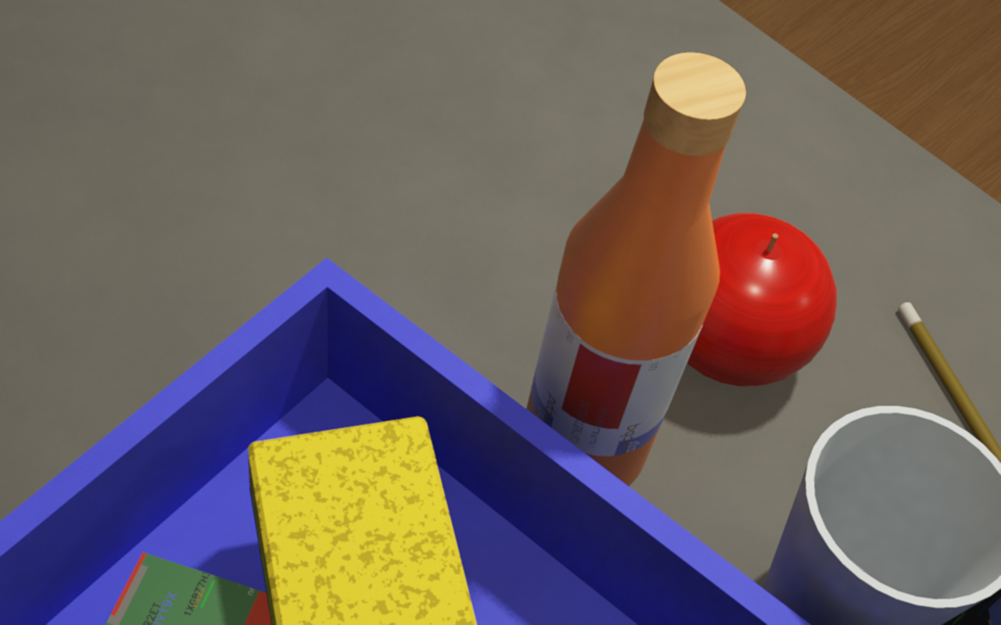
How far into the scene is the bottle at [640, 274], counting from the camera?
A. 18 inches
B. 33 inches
A. 18 inches
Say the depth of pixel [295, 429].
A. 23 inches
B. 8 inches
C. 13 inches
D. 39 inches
A. 23 inches
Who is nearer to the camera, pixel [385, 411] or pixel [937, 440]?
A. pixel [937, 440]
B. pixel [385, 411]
A. pixel [937, 440]
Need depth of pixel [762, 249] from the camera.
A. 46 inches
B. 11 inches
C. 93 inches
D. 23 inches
D. 23 inches
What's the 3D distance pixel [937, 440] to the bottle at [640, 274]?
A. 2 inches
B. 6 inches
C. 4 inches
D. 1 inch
B. 6 inches
